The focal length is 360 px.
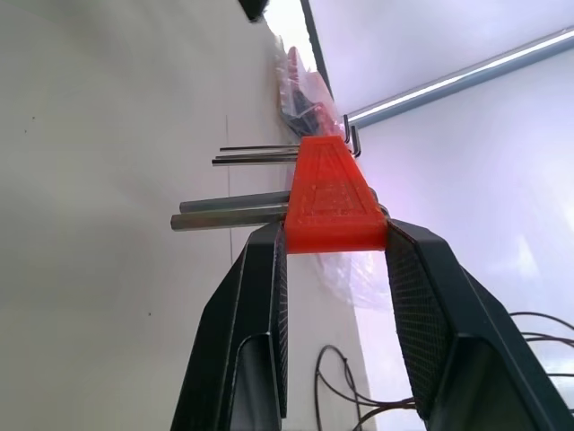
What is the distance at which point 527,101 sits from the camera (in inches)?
31.52

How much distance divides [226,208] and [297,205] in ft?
0.074

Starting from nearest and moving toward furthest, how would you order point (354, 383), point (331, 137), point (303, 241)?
point (303, 241)
point (331, 137)
point (354, 383)

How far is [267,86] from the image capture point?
0.628 metres

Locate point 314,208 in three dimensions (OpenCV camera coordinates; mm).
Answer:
(9, -2, 100)

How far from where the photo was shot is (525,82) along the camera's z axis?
81.6 cm

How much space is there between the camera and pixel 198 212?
105mm

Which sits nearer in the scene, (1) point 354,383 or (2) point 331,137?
(2) point 331,137

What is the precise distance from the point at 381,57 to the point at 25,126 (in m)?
0.886

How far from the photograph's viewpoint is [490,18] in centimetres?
78.1

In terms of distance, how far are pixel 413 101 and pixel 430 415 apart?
941mm

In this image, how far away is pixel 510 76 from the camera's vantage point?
833mm

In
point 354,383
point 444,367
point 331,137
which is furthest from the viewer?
point 354,383

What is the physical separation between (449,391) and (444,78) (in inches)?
37.46

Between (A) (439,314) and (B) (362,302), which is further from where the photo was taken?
(B) (362,302)

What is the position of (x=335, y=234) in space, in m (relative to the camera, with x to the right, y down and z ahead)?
(0.014, 0.005, 0.094)

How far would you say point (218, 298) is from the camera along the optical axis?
0.068 meters

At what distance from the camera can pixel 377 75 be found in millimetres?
930

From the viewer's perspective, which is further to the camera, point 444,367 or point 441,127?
point 441,127

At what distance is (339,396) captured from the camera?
1.541ft

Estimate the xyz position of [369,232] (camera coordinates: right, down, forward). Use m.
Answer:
(0.023, 0.004, 0.094)

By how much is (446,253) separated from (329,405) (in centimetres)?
42.3
